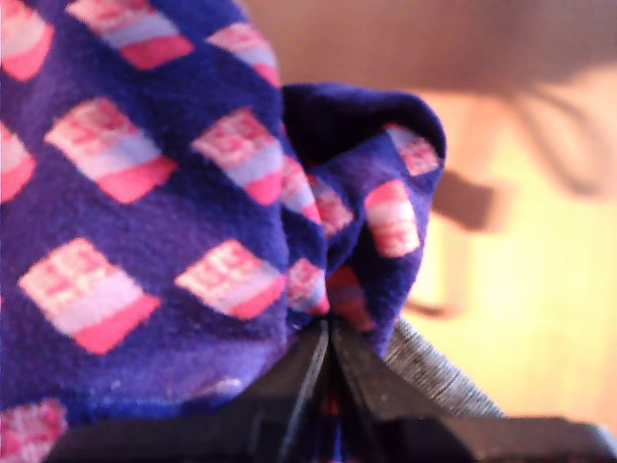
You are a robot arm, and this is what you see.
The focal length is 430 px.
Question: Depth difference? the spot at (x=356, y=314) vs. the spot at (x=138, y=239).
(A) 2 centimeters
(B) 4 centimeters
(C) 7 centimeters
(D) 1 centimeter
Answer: (B) 4 centimeters

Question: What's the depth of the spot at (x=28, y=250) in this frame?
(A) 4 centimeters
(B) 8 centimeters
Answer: (B) 8 centimeters

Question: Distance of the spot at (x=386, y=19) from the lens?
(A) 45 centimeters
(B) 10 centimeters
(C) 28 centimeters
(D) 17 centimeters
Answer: (D) 17 centimeters

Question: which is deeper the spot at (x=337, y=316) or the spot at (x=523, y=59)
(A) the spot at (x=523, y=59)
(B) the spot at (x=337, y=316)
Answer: (A) the spot at (x=523, y=59)

